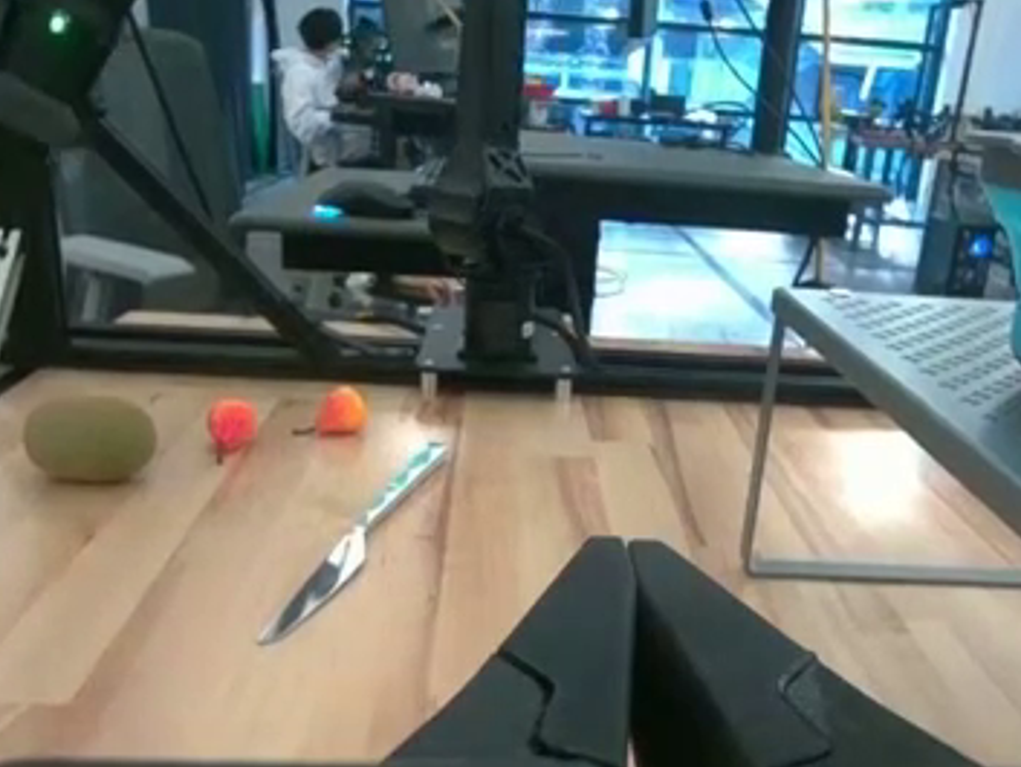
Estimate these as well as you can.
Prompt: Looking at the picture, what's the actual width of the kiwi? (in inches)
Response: 2.1 in

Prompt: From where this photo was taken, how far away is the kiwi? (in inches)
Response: 21.1 in

